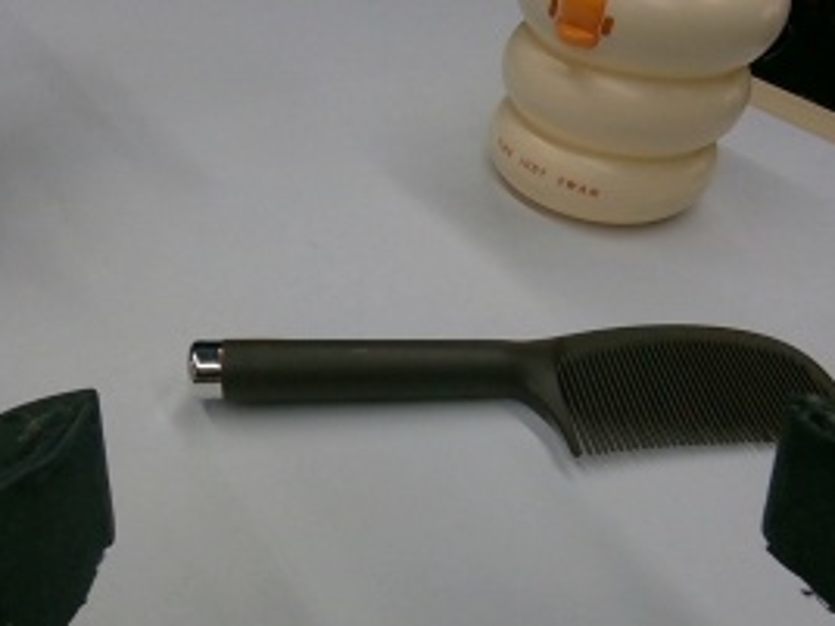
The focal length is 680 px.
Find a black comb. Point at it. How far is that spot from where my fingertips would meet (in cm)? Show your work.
Where the fingertips would meet: at (432, 412), depth ≈ 11.2 cm
Black comb: at (652, 384), depth ≈ 21.8 cm
Forward = object depth - fingertip depth = 21.8 - 11.2 = 10.6 cm
Right of the fingertips ≈ 7.9 cm
Down from the fingertips ≈ -0.3 cm
Straight-line distance = √(forward² + right² + down²) = √(10.6² + 7.9² + (-0.3)²) = 13.2 cm
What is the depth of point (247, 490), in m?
0.194
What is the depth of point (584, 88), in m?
0.257
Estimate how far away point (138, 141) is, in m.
0.327
